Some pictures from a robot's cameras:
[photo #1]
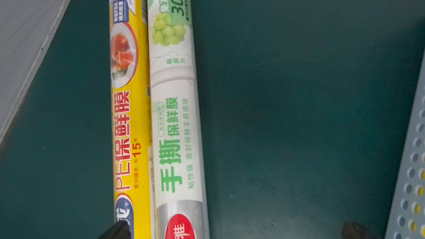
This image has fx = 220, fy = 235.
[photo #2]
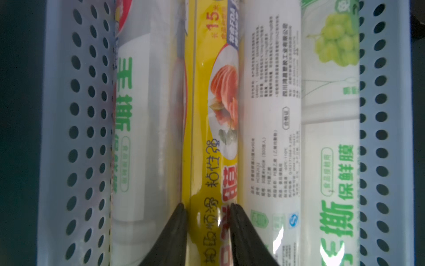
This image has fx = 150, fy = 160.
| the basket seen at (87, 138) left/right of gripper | Left |
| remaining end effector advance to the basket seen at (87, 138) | 3.6 cm |
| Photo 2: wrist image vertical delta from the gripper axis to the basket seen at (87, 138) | Up by 3.2 cm |
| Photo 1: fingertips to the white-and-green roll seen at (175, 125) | 12.7 cm |
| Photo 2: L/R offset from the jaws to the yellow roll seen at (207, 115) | Left by 0.2 cm |
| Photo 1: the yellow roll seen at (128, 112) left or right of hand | Left |
